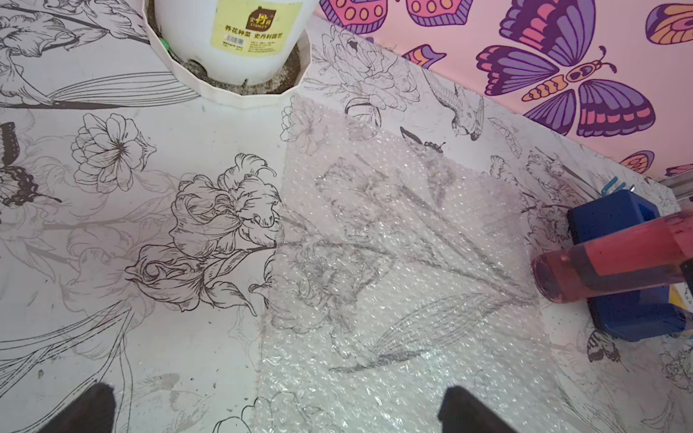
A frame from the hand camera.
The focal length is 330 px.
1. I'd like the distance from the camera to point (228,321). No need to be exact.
22 centimetres
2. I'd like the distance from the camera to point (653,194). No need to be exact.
71 centimetres
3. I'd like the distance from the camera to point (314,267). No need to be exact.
28 centimetres
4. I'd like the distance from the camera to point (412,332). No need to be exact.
31 centimetres
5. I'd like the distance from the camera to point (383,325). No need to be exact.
29 centimetres
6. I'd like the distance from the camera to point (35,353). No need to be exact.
16 centimetres
